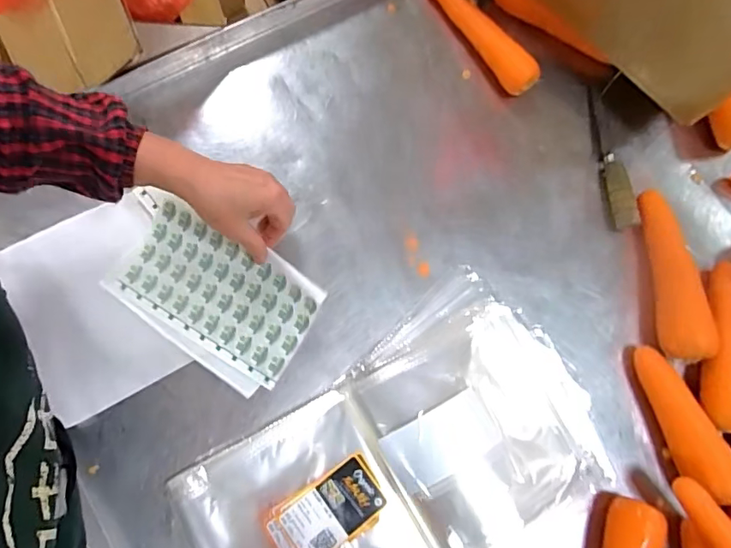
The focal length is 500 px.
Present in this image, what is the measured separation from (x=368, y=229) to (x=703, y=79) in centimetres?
40.6

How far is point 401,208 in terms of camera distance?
2.011 feet

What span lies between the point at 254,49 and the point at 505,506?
605mm

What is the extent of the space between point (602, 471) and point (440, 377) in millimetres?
207

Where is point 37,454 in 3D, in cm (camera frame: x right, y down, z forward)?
(-21.9, 12.1, 31.3)

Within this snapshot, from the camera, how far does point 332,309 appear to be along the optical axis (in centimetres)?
56.4

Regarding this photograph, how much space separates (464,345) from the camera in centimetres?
53.8

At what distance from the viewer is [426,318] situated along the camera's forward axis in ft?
1.868

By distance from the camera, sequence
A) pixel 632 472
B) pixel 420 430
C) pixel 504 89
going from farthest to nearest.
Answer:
pixel 504 89 → pixel 632 472 → pixel 420 430

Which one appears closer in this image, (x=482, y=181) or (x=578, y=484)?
(x=578, y=484)

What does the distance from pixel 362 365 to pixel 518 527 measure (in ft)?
0.722

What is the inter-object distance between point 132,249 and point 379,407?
32.0cm

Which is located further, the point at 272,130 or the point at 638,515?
the point at 272,130

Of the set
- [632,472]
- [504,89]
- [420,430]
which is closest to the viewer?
[420,430]

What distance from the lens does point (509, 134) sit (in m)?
0.652

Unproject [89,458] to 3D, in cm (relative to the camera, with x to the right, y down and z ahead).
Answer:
(-27.9, 18.7, 48.0)

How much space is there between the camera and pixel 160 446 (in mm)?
498

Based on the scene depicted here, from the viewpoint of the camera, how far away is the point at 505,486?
1.648 feet

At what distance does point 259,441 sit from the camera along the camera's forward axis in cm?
49.9

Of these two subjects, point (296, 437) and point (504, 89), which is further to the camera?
point (504, 89)

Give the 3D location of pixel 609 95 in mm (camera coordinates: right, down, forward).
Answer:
(310, -229, 664)

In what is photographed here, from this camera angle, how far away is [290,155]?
60.3 cm

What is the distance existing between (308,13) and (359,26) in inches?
2.71
